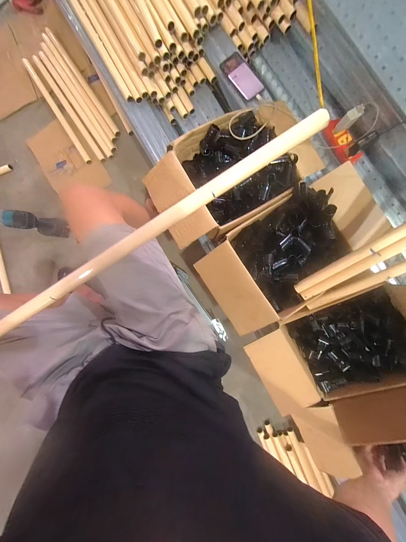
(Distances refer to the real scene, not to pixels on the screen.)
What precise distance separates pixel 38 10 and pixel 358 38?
1342mm

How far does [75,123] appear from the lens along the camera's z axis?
90.2 centimetres

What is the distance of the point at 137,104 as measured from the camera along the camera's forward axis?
2.392 ft

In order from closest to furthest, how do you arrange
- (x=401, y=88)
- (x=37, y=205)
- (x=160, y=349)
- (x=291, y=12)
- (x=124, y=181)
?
1. (x=160, y=349)
2. (x=401, y=88)
3. (x=291, y=12)
4. (x=124, y=181)
5. (x=37, y=205)

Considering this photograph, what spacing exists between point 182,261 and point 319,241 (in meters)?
0.533

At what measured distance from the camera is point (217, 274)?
58.6 centimetres

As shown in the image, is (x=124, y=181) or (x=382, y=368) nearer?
(x=382, y=368)

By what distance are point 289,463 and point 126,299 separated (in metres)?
0.945

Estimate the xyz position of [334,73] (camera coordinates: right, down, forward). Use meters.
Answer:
(0.413, -0.622, 0.639)

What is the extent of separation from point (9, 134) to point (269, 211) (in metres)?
1.238

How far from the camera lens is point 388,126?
1.941ft

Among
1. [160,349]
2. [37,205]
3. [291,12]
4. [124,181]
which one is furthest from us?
[37,205]

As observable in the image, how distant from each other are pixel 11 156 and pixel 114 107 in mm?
559

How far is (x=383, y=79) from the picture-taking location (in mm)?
548

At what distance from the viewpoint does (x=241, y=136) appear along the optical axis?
61.3cm

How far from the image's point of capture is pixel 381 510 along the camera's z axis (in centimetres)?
35.4

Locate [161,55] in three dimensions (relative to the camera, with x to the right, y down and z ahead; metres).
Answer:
(-0.132, -0.686, 0.646)

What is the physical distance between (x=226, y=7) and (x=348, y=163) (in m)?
0.624

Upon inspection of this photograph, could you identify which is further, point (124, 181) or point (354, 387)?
point (124, 181)

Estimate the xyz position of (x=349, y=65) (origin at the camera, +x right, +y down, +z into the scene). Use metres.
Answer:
(0.436, -0.612, 0.605)

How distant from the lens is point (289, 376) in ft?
2.146

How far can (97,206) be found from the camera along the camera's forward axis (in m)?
0.412

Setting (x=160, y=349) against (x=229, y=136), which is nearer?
(x=160, y=349)
